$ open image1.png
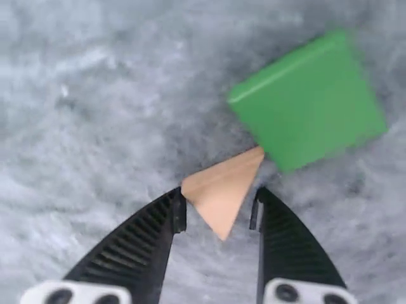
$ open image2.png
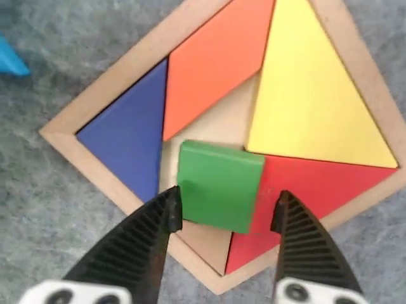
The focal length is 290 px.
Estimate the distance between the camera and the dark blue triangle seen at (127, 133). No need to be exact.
12 centimeters

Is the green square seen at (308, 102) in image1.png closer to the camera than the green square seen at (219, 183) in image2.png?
Yes

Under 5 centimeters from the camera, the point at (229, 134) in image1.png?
No

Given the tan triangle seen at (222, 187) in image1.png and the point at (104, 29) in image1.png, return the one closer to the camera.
The point at (104, 29) in image1.png

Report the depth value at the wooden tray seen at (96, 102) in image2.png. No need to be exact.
11 centimeters

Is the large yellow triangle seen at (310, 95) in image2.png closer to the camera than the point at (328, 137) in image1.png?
No

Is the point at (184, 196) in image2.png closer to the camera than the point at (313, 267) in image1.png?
No

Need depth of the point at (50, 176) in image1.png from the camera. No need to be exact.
12 centimeters

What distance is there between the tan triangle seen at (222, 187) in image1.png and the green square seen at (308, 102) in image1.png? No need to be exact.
4 centimeters

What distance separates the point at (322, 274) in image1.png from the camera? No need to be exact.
8 centimeters

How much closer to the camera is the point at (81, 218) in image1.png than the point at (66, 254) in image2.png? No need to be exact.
2 centimeters

